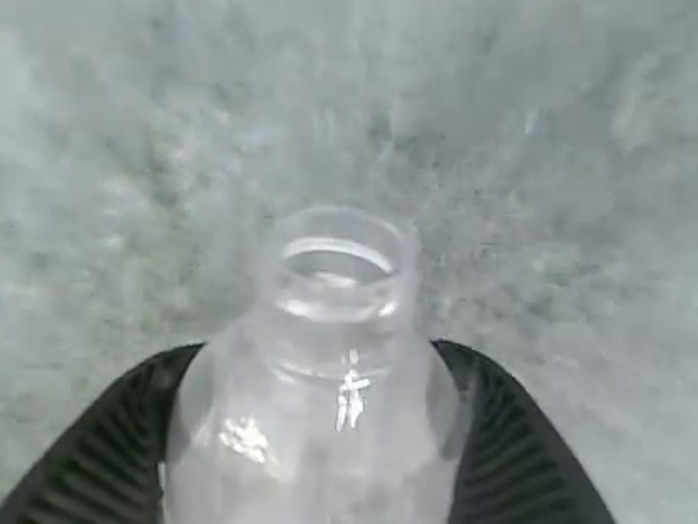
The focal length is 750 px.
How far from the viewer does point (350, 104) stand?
16.3 centimetres

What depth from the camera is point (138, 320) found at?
0.19 m

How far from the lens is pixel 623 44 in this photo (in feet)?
0.52

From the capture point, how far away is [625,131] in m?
0.17

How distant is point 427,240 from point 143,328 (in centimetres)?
7.3

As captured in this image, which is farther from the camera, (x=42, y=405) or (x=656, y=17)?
(x=42, y=405)

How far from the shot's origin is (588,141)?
0.17 m

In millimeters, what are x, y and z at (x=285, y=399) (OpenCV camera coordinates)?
(-11, 23, 128)

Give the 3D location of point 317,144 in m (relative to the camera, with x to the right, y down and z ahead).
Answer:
(-0.007, -0.026, 0.167)

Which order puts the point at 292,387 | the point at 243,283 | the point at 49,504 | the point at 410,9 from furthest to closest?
the point at 243,283 > the point at 410,9 > the point at 292,387 > the point at 49,504

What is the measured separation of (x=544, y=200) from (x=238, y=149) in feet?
0.23

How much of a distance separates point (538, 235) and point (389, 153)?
0.04m

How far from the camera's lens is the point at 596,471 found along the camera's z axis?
0.686ft

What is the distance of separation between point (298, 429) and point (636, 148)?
99 millimetres

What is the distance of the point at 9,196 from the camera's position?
0.566ft

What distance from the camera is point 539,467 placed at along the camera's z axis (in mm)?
99

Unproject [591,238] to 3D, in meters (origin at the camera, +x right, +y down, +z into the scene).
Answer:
(0.057, -0.006, 0.178)

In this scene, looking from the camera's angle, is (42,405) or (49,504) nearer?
(49,504)

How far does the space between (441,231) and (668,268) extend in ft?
0.18

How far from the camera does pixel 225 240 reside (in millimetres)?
177

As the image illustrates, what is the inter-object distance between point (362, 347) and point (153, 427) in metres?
0.04

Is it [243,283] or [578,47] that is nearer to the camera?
[578,47]

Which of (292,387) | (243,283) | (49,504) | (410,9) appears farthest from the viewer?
(243,283)
